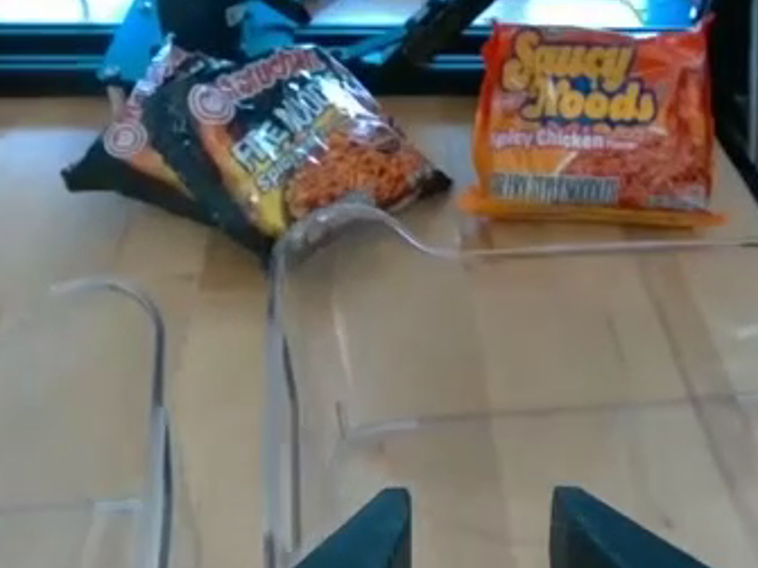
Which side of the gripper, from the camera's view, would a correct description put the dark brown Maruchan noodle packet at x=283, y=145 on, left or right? Left
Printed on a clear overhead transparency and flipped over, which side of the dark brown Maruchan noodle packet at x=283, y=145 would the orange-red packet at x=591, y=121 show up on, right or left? Left
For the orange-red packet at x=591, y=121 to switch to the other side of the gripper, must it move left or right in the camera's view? Left
